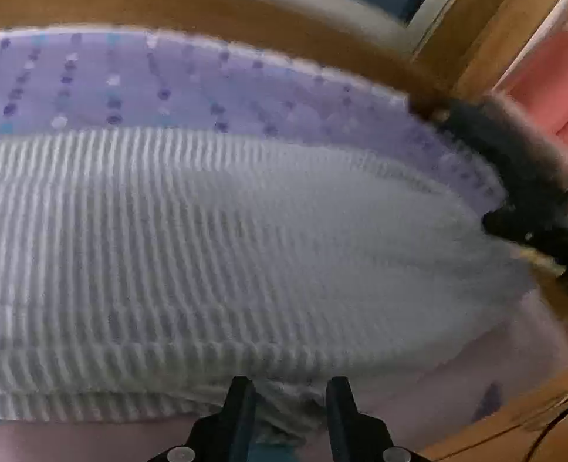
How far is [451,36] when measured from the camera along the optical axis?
51.4 cm

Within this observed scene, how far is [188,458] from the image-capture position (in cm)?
7.0

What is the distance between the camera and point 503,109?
420 millimetres

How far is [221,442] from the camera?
8.0cm

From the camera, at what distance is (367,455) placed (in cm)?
7.4

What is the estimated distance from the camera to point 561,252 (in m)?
0.216

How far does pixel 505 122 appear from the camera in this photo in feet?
1.358

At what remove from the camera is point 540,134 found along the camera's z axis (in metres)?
0.376
